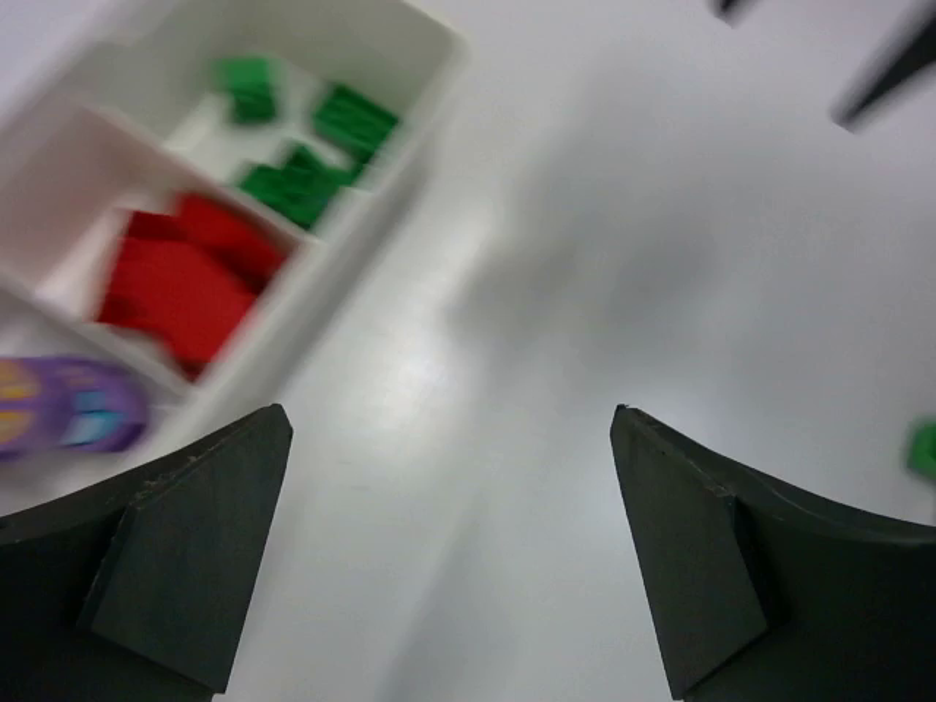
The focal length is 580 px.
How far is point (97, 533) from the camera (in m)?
0.075
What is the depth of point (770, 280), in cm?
38.3
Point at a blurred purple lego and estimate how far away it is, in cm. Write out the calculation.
Pixel: (66, 411)
Edge pixels: (73, 356), (76, 450)
Apparent size = √((76 - 73)² + (450 - 356)²) = 94 px
True size ≈ 4.3 cm
Distance = focal length · true size / apparent size = 580 · 4.3 / 94 = 26.5 cm
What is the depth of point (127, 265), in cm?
28.6
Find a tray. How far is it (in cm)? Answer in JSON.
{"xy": [383, 189], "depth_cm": 26.6}
